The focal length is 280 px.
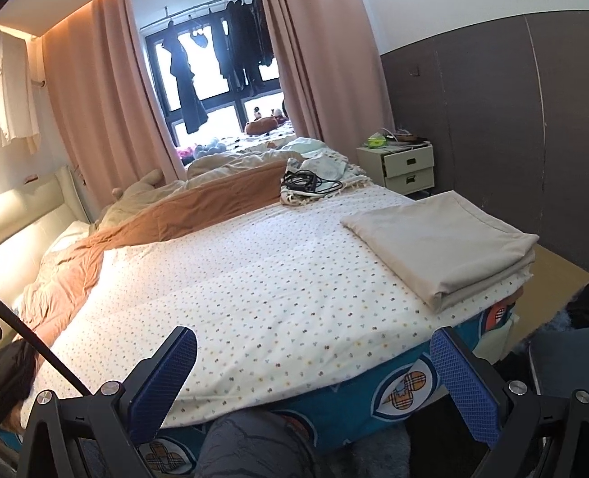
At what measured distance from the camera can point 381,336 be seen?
34.2 centimetres

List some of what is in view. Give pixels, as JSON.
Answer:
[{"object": "white nightstand", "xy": [403, 166]}]

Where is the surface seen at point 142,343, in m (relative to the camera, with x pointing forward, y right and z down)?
(0.404, -0.258, 0.171)

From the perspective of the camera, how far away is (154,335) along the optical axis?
419 mm

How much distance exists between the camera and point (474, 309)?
35.4cm

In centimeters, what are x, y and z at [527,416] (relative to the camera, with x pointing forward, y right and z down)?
(4.9, 6.7, 5.2)

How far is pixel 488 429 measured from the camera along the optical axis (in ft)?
0.19

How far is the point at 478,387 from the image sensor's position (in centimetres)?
7.0

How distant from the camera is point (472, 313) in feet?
1.16

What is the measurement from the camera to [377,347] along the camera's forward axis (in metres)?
0.34

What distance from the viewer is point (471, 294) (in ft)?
1.18
